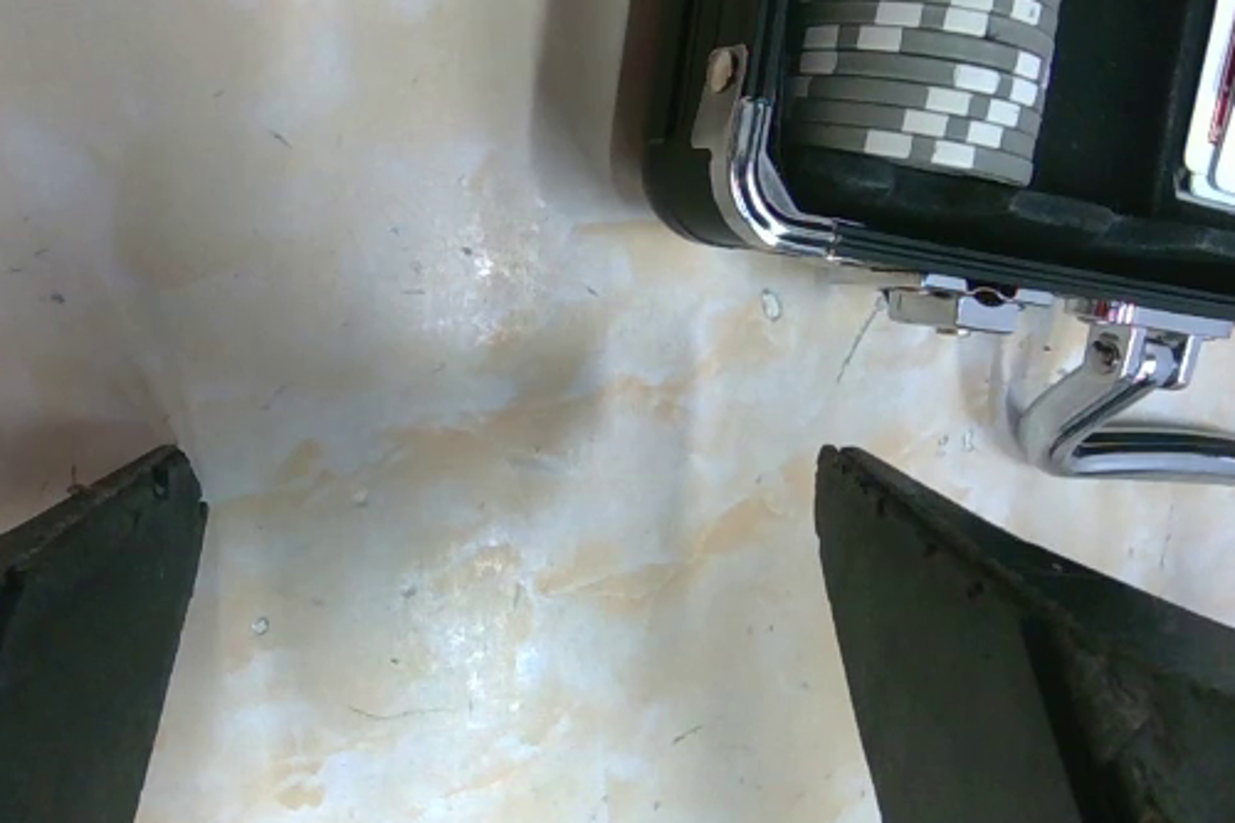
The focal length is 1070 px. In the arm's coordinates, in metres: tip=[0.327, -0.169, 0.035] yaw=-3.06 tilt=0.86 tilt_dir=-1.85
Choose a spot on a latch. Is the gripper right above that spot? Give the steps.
Latch: at (954, 307)
Spot straight below the gripper: (450, 447)
Error right in the image ≈ 0.070 m
Error up in the image ≈ 0.022 m
Image right, in the arm's axes = (cos(yaw), sin(yaw)) = (cos(-3.06), sin(-3.06)) = (-0.997, -0.082)
Image up, in the arm's axes = (-sin(yaw), cos(yaw)) = (0.082, -0.997)
Move = error right × image right + error up × image up = 0.070 × (-0.997, -0.082) + 0.022 × (0.082, -0.997) = (-0.068, -0.028) m
Target = tip + move = (0.327, -0.169) + (-0.068, -0.028) = (0.259, -0.197) m
Length of the move = √((-0.068)² + (-0.028)²) = 0.074 m
Lined up (within 0.02 m)? 0.074 ≥ 0.02, so no
